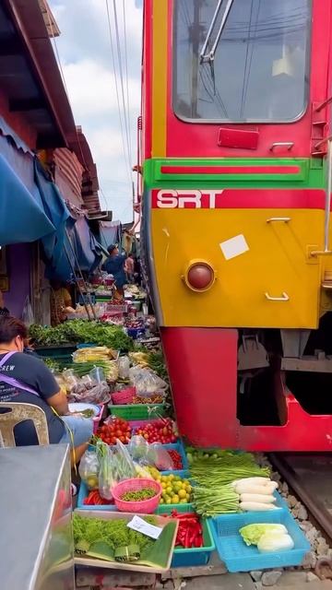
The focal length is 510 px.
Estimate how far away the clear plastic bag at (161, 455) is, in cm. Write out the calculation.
Opposite edges: (160, 443), (160, 470)
Actual size ≈ 20.7 cm
Size in the image = 470 - 443 = 27 px
Depth = focal length · actual size / size in the image = 510 · 20.7 / 27 = 391.0 cm
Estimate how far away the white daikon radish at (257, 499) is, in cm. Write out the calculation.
Opposite edges: (239, 497), (276, 499)
Actual size ≈ 23.2 cm
Size in the image = √((276 - 239)² + (499 - 497)²) = 37 px
Depth = focal length · actual size / size in the image = 510 · 23.2 / 37 = 319.8 cm
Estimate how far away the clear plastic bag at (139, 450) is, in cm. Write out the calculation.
Opposite edges: (139, 434), (139, 463)
Actual size ≈ 22.4 cm
Size in the image = 463 - 434 = 29 px
Depth = focal length · actual size / size in the image = 510 · 22.4 / 29 = 393.9 cm
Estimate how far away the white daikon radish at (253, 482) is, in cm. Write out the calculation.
Opposite edges: (232, 482), (271, 481)
Actual size ≈ 25.4 cm
Size in the image = √((271 - 232)² + (482 - 481)²) = 39 px
Depth = focal length · actual size / size in the image = 510 · 25.4 / 39 = 332.2 cm
